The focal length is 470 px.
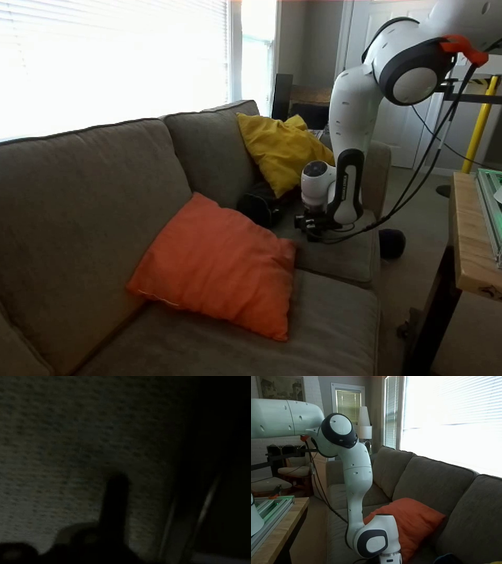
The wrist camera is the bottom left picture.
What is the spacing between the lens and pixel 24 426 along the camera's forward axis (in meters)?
0.146

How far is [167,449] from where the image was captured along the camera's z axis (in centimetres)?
14.3

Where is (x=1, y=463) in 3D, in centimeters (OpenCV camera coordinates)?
(-4.2, -0.3, 16.2)

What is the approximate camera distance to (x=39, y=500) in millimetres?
174

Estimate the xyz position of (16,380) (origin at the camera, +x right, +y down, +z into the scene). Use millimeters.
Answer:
(-30, -25, 133)

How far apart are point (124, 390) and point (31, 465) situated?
0.160 ft

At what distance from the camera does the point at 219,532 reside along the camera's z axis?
0.437 feet

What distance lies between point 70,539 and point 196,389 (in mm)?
52

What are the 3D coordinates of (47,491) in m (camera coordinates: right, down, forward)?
(-0.027, 0.007, 0.170)

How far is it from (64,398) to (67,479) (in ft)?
0.122

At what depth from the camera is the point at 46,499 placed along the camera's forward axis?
17.3 centimetres

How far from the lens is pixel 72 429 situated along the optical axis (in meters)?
0.144

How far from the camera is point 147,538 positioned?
182 millimetres

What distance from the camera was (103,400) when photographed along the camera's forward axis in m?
0.133

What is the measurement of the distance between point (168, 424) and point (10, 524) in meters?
0.086

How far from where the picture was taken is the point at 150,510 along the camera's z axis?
16.8cm
